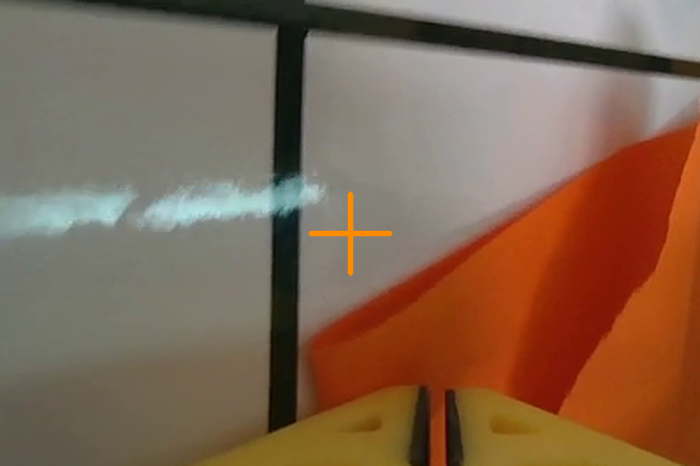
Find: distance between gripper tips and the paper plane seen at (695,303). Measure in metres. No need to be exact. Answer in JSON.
{"value_m": 0.08}
